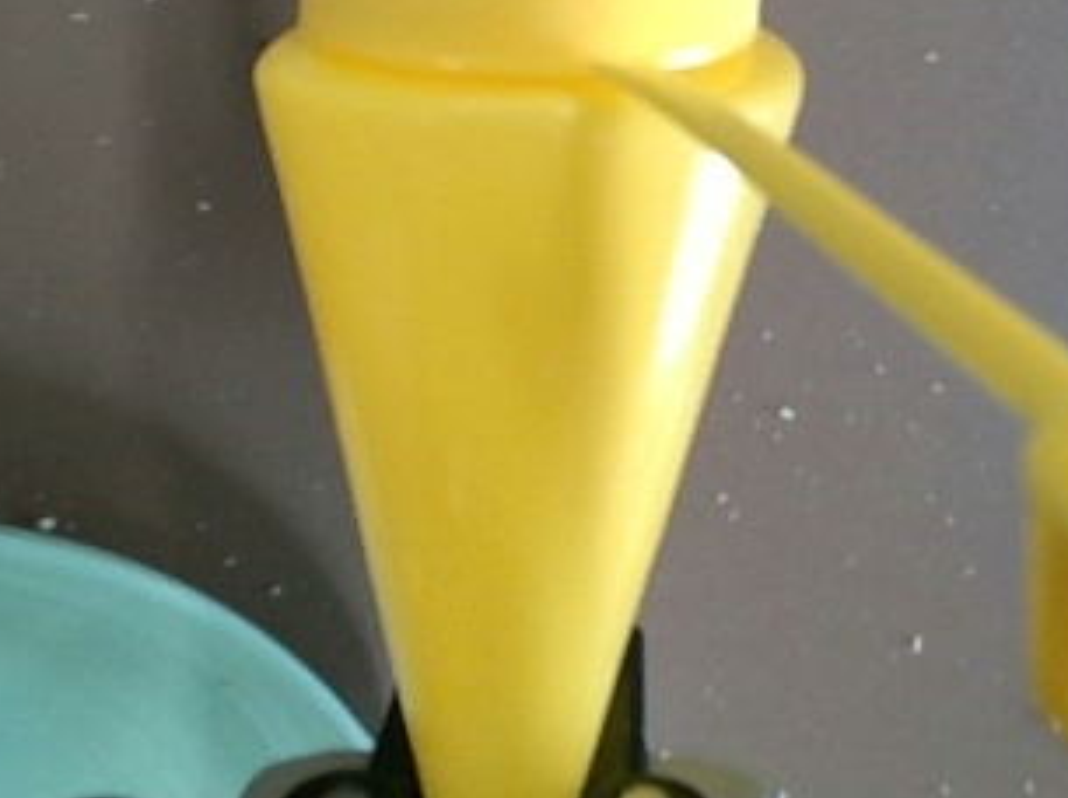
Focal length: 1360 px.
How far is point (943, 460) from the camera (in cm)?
29.4
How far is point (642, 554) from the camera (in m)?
0.11
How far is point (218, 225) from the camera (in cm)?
23.9
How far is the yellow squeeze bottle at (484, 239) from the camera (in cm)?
10.5
